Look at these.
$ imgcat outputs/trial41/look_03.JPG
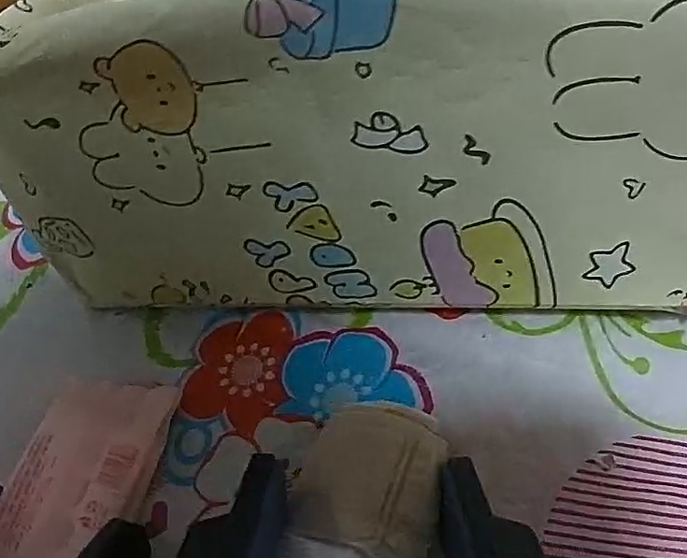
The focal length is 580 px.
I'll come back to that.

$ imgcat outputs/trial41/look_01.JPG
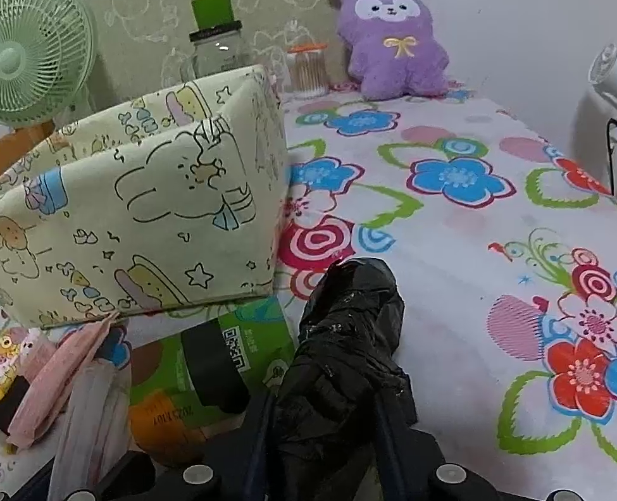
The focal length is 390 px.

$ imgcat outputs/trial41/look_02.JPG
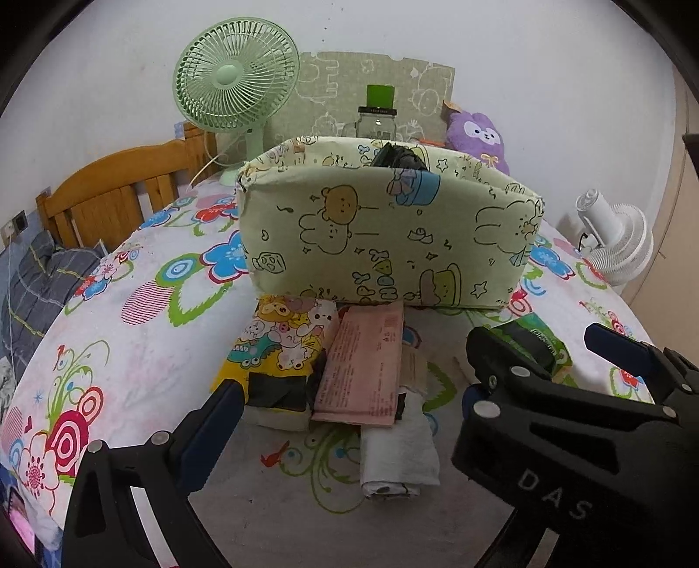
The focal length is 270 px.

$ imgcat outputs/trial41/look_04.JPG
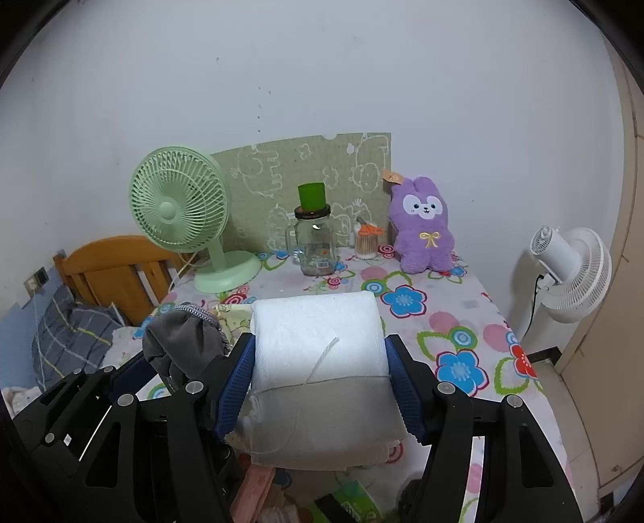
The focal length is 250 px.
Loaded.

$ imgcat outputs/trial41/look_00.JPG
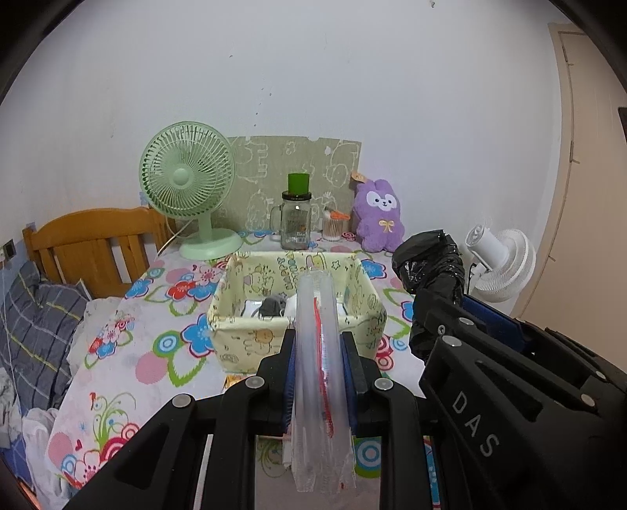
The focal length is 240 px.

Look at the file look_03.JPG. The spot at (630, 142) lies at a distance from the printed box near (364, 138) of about 2 inches.
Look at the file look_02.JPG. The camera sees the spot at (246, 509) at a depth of 3 inches.
